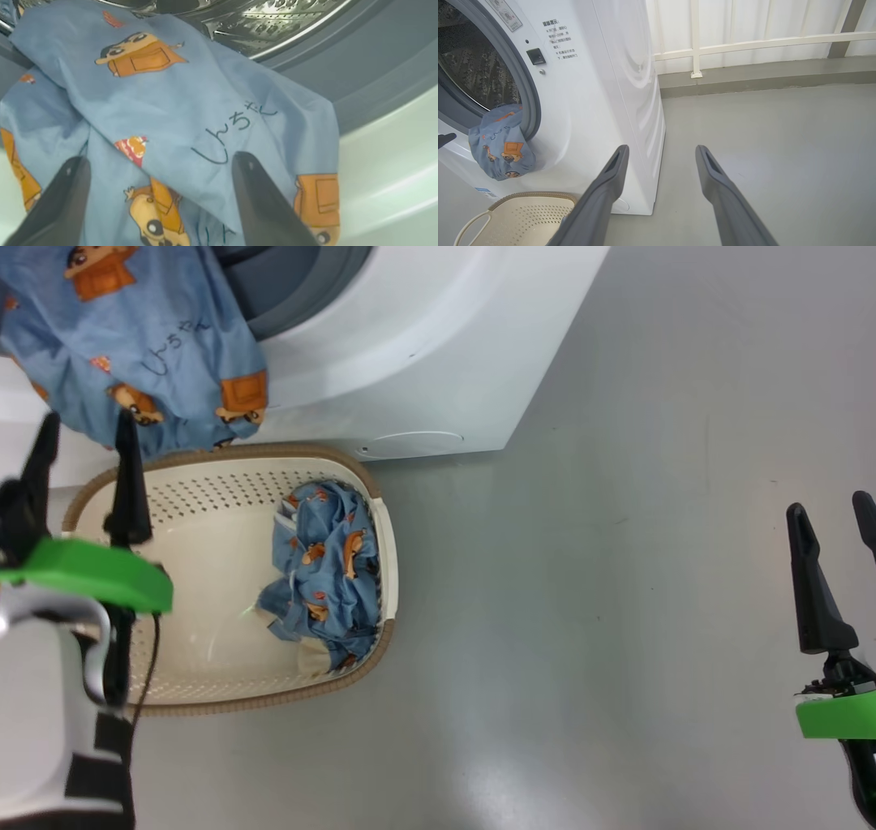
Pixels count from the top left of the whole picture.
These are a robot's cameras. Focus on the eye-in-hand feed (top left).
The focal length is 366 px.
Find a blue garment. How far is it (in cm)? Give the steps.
Pixel: (172, 109)
Edges: (8, 156), (338, 149)
Apparent span = √((338 − 8)² + (156 − 149)²) = 330 px
True span ≈ 14.9 cm
Depth = focal length × true span ÷ apparent span = 366 × 14.9 ÷ 330 = 16.5 cm
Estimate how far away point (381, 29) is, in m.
0.182
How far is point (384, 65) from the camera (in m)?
0.170
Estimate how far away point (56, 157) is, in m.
0.158
